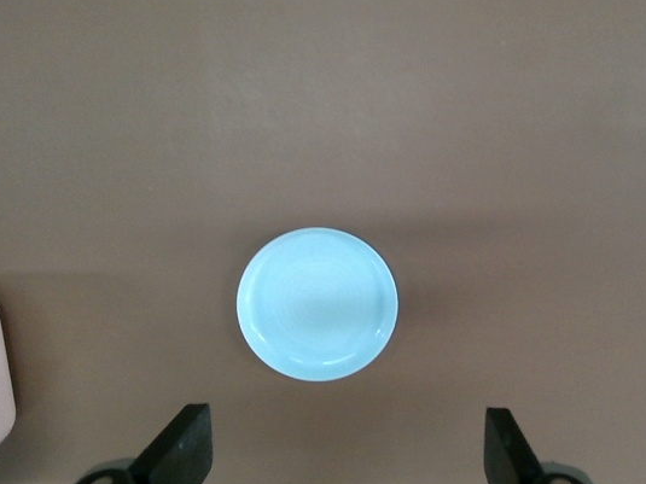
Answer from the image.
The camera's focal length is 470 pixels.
Where is the blue plate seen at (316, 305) left-right relative to the gripper fingers, and how far in centimeters? Answer in a sentence. -> Measured sideways from the fingers, the position of the blue plate is 6.5 cm to the left.
Tell me the distance from the viewpoint to the blue plate. (in centimeters) Answer in a sentence. -> The estimated depth of the blue plate from the camera is 55.7 cm.
